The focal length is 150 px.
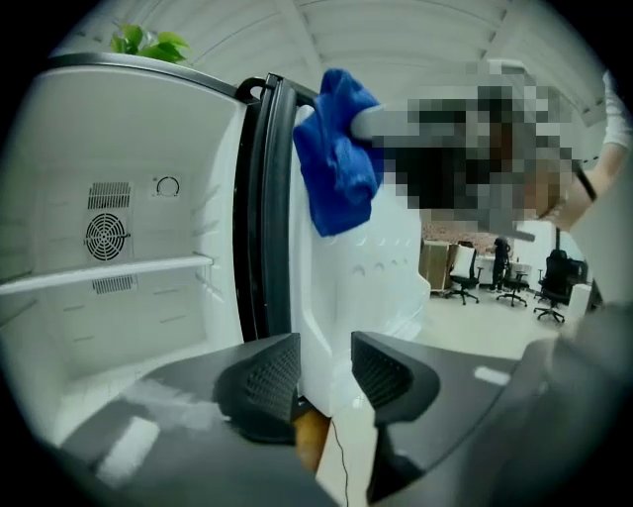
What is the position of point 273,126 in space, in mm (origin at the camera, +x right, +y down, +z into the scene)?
(-45, -122, 108)

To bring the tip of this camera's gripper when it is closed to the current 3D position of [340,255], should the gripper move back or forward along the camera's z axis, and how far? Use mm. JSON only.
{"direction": "forward", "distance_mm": 88}

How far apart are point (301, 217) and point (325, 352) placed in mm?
127

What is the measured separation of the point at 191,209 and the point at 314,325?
0.314 m

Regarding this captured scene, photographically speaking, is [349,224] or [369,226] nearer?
[349,224]

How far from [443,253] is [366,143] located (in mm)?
3218

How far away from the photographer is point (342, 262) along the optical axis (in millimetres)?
202

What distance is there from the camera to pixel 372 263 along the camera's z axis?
25.5cm

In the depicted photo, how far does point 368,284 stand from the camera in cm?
25.4

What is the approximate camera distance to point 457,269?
2141 millimetres

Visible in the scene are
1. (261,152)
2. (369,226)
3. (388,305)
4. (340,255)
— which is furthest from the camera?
(388,305)

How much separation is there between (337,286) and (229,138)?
0.229 meters

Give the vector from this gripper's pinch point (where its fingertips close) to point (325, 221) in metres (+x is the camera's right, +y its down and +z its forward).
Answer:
(-0.005, -0.085, 0.018)

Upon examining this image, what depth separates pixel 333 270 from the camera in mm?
193

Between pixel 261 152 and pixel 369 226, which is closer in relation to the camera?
pixel 261 152

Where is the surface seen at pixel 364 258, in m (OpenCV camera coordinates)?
(0.068, 0.002, 0.236)

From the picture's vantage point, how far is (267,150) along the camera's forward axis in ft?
0.368

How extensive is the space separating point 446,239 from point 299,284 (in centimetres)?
398.3

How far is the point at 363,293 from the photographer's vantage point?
0.811ft

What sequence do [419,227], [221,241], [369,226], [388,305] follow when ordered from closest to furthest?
[221,241] → [369,226] → [388,305] → [419,227]

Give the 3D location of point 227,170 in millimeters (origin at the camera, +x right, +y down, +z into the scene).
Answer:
(-101, -94, 131)

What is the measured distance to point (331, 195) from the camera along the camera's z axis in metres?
0.119

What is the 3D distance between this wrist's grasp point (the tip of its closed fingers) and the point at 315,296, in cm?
7.0

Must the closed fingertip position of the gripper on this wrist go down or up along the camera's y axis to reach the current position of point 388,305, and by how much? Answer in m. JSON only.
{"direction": "down", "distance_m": 0.057}

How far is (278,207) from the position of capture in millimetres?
123

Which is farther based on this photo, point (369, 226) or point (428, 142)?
point (369, 226)
